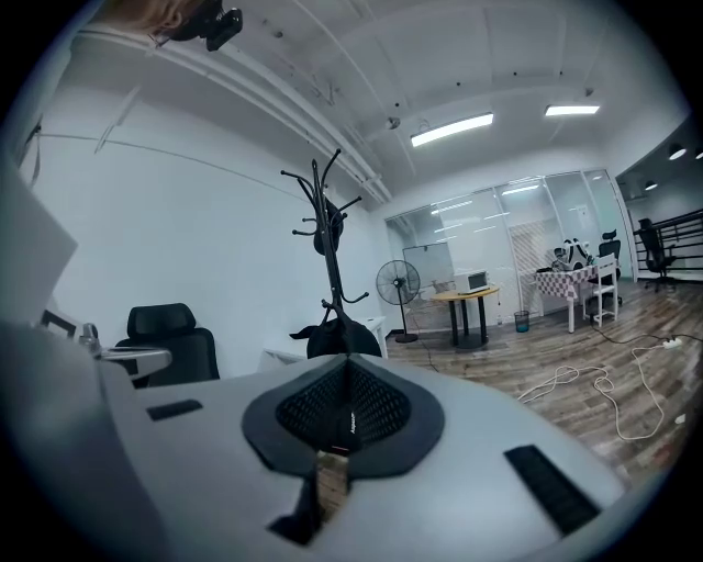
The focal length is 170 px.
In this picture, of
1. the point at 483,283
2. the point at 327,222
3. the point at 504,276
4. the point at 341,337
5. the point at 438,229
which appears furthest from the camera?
the point at 438,229

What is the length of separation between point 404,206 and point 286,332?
3.079 metres

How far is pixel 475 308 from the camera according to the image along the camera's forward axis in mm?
2364

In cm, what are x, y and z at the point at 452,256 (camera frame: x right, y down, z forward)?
(181.6, -34.9, 271.2)

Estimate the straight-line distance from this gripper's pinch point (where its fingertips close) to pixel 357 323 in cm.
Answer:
50.4

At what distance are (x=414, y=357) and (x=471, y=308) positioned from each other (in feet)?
4.399

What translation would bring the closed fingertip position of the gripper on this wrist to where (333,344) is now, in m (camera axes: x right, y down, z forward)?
(-0.058, 0.195, 0.463)

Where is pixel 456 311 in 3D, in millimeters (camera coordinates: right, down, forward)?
(1755, 596, 2468)

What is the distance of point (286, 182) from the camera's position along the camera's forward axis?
62.09 inches

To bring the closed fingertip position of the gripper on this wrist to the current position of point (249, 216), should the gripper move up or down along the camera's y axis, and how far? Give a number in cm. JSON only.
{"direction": "up", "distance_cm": 52.8}

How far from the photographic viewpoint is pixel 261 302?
1146mm

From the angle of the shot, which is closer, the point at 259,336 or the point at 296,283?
the point at 259,336

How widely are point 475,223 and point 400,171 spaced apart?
1.800m

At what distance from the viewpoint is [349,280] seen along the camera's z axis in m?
2.263

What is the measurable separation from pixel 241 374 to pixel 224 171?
1515mm

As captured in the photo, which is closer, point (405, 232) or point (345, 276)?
point (345, 276)

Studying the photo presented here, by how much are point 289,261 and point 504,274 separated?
128.01 inches

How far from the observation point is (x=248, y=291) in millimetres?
1077

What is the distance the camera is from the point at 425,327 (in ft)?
9.918

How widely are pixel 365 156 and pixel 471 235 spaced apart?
2.358 metres

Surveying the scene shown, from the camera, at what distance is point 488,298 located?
2.349m

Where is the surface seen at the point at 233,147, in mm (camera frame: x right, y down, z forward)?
(-1048, -1139, 1060)

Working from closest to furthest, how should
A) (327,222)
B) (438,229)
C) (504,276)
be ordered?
(327,222)
(504,276)
(438,229)

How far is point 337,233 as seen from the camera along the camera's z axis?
726mm

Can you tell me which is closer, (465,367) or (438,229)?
(465,367)

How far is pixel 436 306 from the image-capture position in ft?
9.665

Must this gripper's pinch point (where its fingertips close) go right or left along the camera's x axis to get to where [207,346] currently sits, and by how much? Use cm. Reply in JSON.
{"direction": "left", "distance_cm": 78.1}
